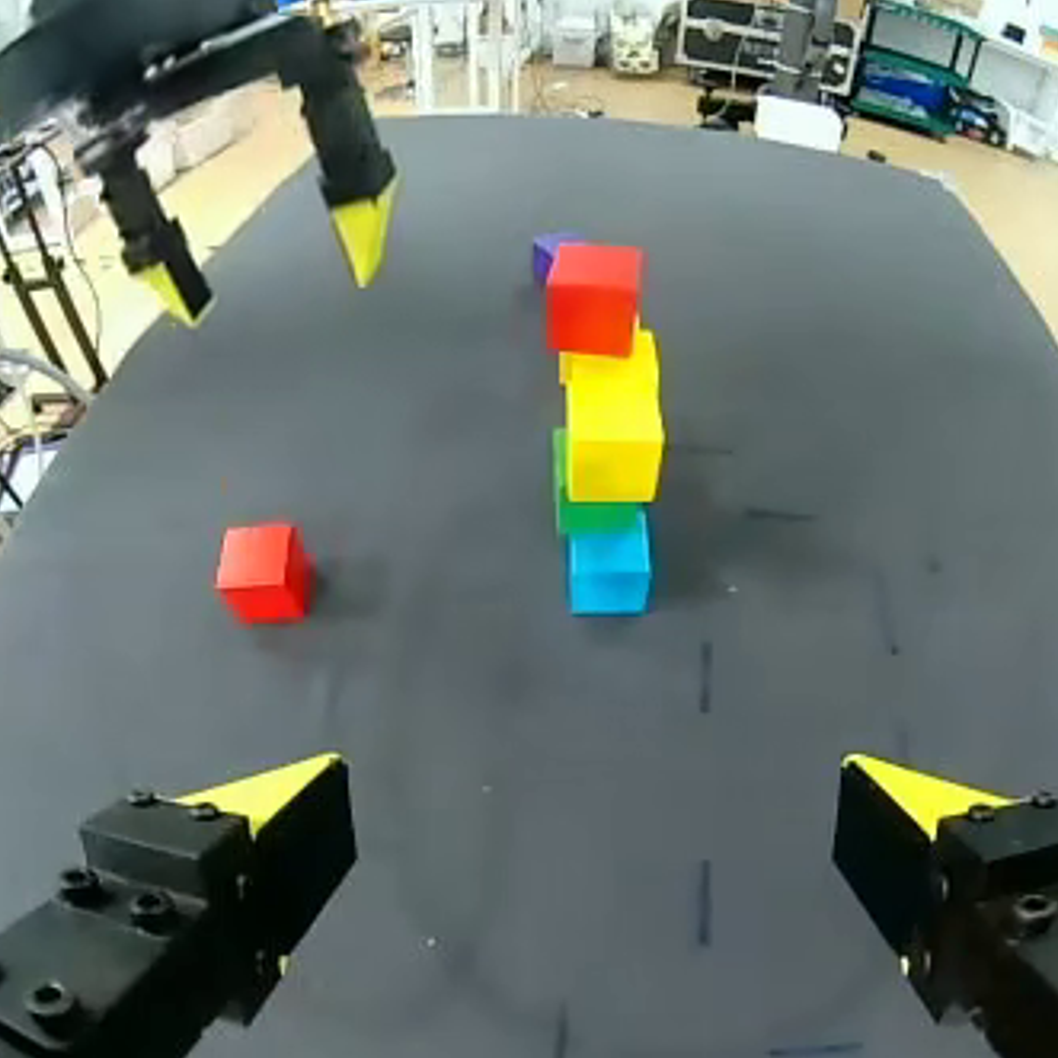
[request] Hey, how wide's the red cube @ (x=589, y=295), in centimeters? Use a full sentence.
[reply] The physical width of the red cube @ (x=589, y=295) comes out to 3.1 centimeters.
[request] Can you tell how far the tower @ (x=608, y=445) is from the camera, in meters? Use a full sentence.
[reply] From where the picture was taken, the tower @ (x=608, y=445) is about 0.214 meters away.
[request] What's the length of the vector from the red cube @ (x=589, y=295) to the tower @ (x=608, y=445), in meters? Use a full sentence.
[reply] The distance separating the red cube @ (x=589, y=295) and the tower @ (x=608, y=445) is roughly 0.052 meters.
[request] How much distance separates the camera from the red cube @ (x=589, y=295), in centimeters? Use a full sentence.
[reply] The red cube @ (x=589, y=295) has a depth from the camera of 21.6 centimeters.
